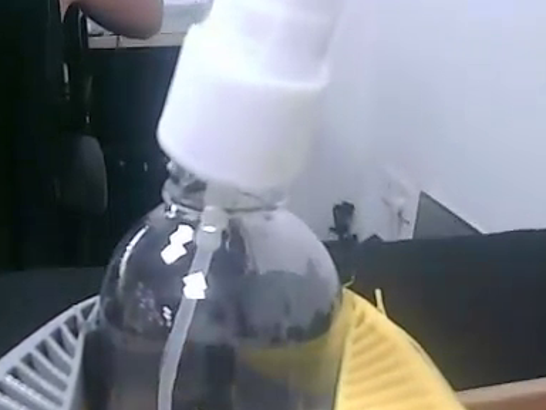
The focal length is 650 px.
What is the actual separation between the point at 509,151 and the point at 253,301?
114.8 centimetres

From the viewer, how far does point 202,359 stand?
0.332 ft

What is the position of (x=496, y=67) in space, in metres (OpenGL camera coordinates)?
(0.385, 0.239, -1.170)

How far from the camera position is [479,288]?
0.391 meters

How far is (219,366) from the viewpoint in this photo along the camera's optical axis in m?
0.101

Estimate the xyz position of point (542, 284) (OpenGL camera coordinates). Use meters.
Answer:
(0.155, -0.046, -0.399)

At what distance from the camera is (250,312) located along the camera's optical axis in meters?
0.102

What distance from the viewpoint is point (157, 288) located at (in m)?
0.103

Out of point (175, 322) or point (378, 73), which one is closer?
point (175, 322)

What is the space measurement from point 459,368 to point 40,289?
9.08 inches

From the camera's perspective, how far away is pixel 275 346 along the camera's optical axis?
103 millimetres

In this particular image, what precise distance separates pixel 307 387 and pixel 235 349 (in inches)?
0.57

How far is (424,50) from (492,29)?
22.4cm

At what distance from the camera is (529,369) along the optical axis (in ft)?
1.056

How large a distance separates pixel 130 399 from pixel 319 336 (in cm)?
3.3

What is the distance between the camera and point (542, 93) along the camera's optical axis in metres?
1.075

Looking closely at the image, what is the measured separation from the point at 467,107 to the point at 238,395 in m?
1.237

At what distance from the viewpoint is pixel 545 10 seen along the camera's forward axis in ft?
3.412

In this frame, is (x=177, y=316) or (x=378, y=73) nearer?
(x=177, y=316)

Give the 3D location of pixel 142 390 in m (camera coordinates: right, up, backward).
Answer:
(-0.021, -0.030, -0.104)
